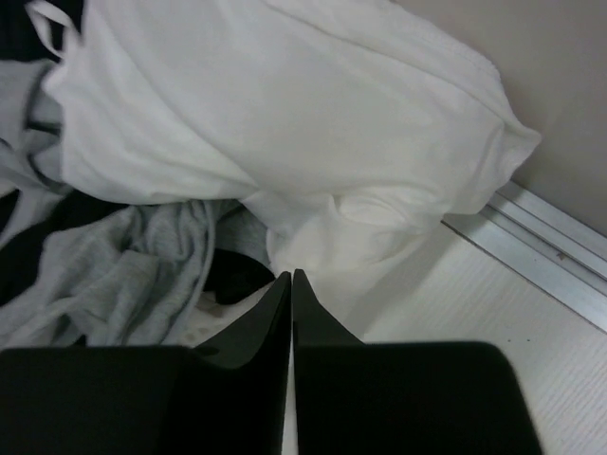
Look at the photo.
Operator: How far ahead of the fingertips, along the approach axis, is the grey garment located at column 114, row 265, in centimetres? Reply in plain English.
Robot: Along the gripper's pointing direction, the grey garment located at column 114, row 265 lies ahead of the fingertips by 4.3 centimetres.
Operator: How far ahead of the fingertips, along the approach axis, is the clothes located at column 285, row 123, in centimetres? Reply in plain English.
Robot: Along the gripper's pointing direction, the clothes located at column 285, row 123 lies ahead of the fingertips by 8.7 centimetres.
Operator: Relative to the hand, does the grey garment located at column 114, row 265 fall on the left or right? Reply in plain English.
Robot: With respect to the fingers, the grey garment located at column 114, row 265 is located on the left.
